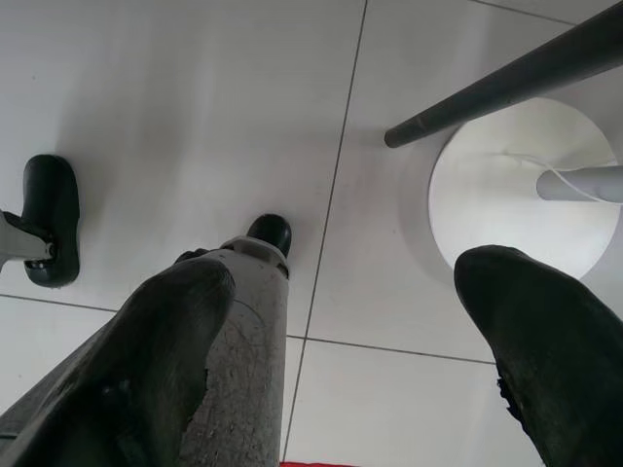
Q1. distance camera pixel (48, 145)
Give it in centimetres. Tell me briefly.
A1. Pixel (48, 145) lies at roughly 58.7 centimetres from the camera.

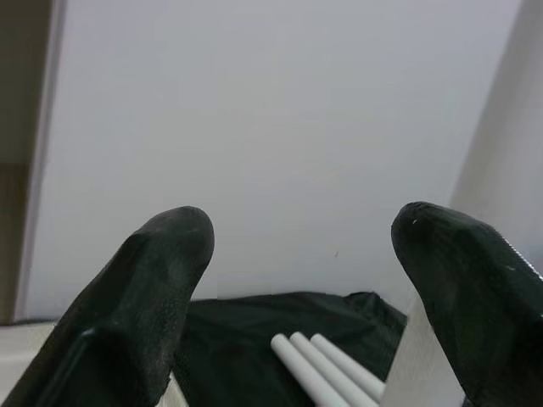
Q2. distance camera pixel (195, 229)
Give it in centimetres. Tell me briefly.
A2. Pixel (195, 229) lies at roughly 8.9 centimetres from the camera.

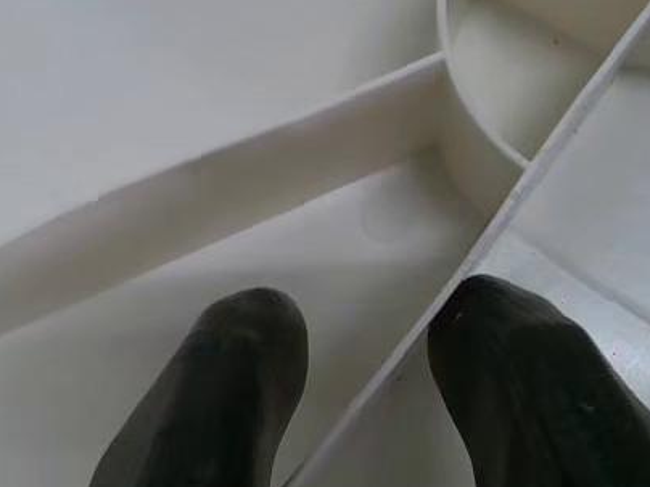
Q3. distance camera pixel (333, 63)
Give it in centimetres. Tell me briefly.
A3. Pixel (333, 63) lies at roughly 13.6 centimetres from the camera.

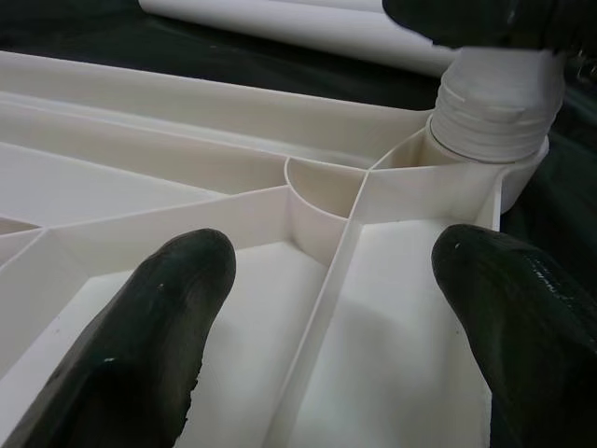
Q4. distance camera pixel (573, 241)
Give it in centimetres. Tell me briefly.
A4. Pixel (573, 241) lies at roughly 18.1 centimetres from the camera.

